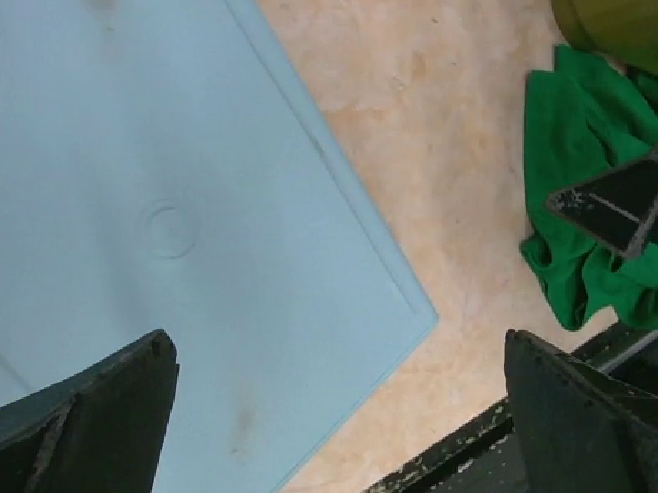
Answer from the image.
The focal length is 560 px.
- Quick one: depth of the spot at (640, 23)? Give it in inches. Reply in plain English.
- The spot at (640, 23) sits about 17.1 in away.
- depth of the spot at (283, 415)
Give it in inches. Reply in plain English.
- 10.5 in or so.
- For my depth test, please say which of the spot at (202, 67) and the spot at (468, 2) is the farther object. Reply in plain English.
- That would be the spot at (468, 2).
